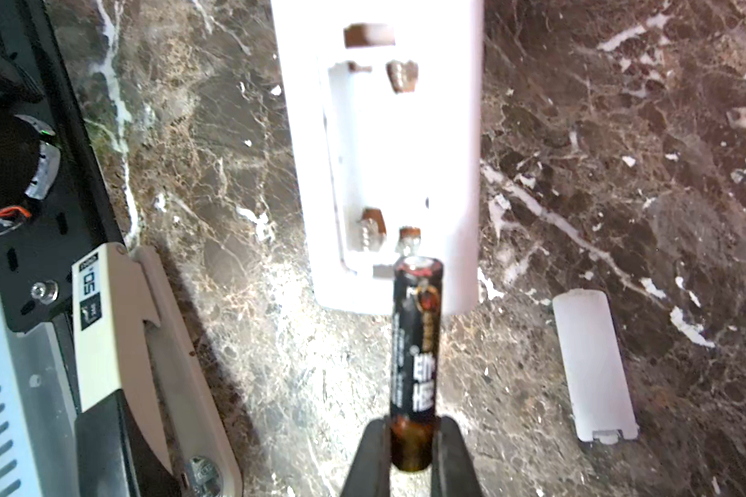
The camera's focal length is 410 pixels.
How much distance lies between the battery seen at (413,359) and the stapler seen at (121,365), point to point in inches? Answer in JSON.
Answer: {"answer_in": 7.2}
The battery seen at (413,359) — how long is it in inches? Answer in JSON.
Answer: {"answer_in": 1.7}
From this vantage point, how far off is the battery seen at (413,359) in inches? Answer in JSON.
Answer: {"answer_in": 3.3}
